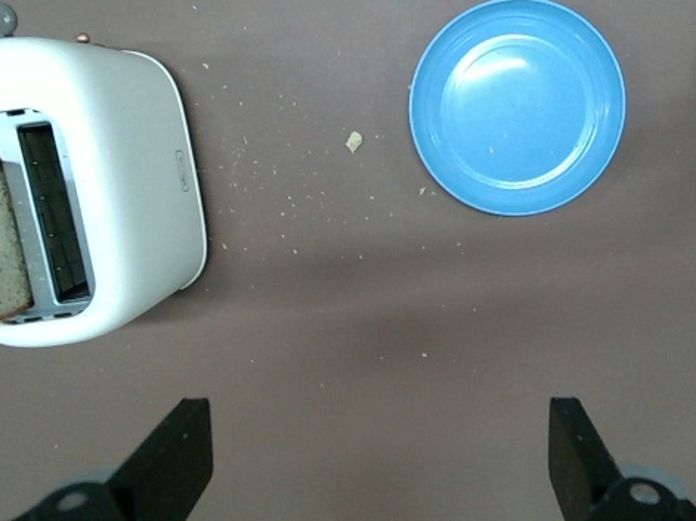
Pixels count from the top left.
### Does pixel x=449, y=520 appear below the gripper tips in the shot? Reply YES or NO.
YES.

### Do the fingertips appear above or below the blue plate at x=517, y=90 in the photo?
In the photo, the fingertips are below the blue plate at x=517, y=90.

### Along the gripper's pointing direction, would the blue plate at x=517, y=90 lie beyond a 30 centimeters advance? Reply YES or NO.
YES

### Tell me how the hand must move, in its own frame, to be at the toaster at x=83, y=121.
Move 22.2 centimeters left, 9.2 centimeters up and 23.8 centimeters forward.

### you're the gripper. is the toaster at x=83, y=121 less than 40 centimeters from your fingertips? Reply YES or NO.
YES

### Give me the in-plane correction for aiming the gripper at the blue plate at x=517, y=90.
Just 10.3 centimeters right and 12.6 centimeters up.

